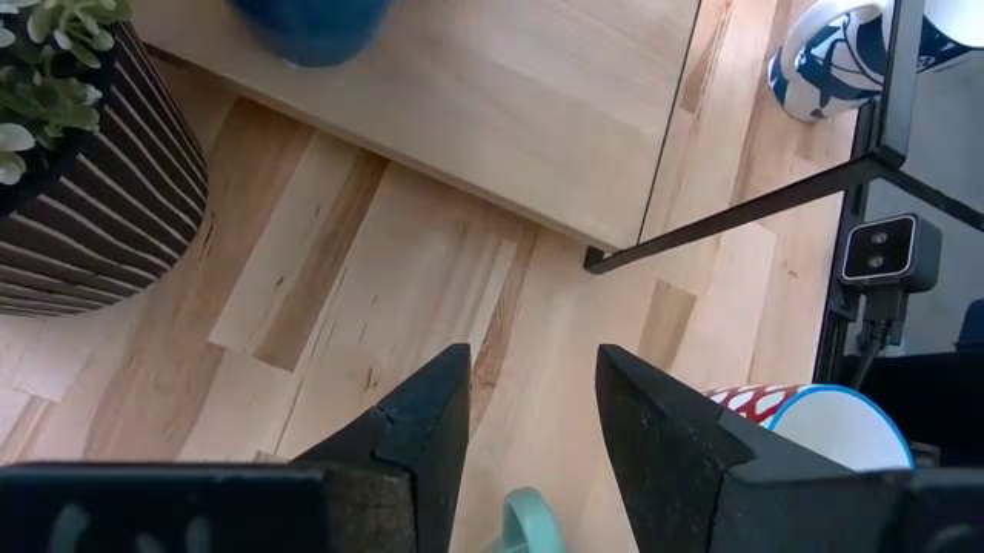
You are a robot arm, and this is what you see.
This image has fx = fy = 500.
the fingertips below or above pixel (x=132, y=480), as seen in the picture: above
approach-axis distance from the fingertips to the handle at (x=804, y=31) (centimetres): 28.4
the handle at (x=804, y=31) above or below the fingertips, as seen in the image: above
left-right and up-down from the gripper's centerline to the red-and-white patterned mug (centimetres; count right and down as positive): +13.8, +7.9
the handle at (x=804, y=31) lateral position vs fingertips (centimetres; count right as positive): +20.3
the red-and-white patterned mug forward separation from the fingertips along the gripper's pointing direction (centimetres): 9.4
